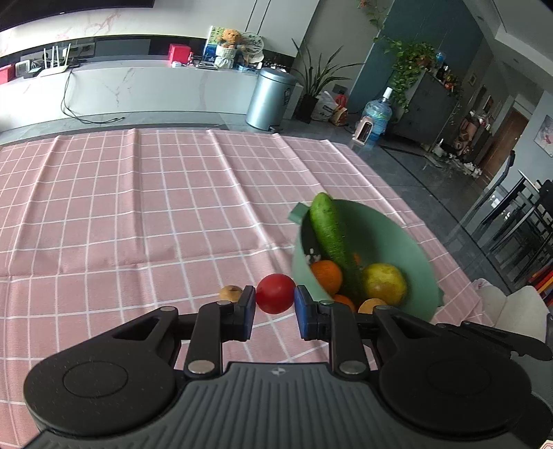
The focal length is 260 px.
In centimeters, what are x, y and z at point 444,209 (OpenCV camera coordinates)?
(140.9, -18.3, 184.0)

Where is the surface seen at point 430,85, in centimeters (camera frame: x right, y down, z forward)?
(169.7, -161.3, 214.7)

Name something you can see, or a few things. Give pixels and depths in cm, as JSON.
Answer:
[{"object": "red tomato", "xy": [275, 294], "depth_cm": 15.6}, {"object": "pink checked cloth", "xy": [138, 214], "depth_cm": 30.5}]

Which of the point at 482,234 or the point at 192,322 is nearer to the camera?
the point at 192,322

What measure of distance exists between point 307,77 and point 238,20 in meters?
0.732

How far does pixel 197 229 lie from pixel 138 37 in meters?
1.720

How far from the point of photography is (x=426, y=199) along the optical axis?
1797mm

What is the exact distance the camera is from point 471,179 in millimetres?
3552

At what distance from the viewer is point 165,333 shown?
7.7 centimetres

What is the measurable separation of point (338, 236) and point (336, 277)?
0.046 meters

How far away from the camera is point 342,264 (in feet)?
0.907

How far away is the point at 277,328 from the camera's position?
10.41 inches

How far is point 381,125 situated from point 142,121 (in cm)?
207.2

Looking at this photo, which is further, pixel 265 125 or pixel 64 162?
pixel 265 125

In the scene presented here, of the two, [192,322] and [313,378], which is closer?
[313,378]

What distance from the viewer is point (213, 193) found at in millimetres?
387

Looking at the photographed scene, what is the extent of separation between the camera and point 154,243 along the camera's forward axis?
284 millimetres

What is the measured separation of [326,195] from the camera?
0.281 metres
